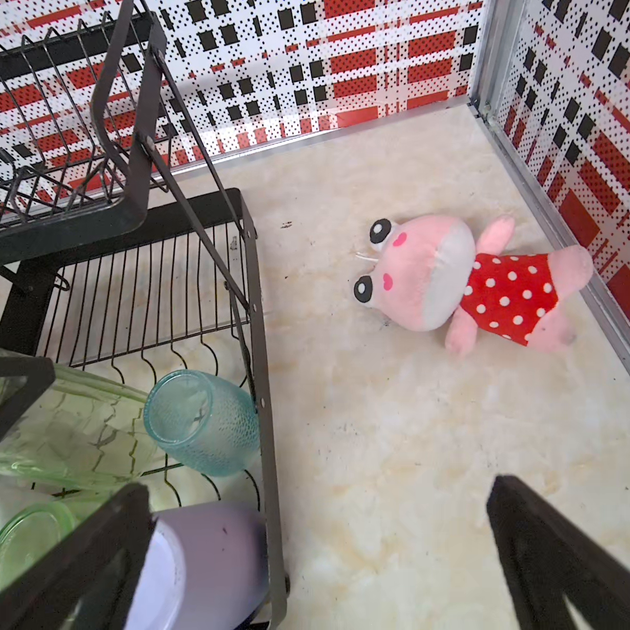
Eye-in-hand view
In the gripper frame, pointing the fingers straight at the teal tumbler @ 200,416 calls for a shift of 8.8 cm left and 9.4 cm down.
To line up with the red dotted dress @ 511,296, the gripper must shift right.
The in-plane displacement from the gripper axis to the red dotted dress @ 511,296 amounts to 17.5 cm right and 4.6 cm down.
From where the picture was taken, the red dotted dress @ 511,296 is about 32.4 cm away.
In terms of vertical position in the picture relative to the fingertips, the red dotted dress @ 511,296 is further up.
